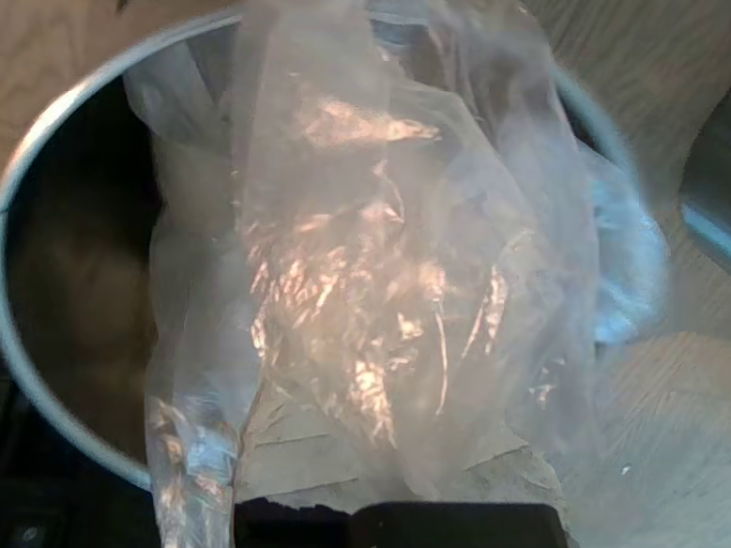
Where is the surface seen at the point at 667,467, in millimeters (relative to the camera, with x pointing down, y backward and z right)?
(243, -807, 376)

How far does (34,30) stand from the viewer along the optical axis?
1.253 feet

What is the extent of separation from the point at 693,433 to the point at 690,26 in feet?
1.67

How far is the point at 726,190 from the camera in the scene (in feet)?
1.71

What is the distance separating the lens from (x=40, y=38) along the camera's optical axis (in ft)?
1.26

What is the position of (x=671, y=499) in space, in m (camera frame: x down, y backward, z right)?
(0.295, -0.843, 0.397)

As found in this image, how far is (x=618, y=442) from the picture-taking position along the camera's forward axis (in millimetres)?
749

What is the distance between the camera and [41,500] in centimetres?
39.6

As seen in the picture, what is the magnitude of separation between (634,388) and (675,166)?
0.27 meters

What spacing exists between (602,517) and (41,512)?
719mm

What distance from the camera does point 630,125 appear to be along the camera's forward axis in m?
0.50

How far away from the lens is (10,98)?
0.40 metres

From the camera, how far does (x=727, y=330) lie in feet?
2.16

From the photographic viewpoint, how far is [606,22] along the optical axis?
0.45m

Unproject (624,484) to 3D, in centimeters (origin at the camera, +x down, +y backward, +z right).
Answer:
(26.6, -80.9, 32.4)

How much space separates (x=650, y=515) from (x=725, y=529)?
141mm
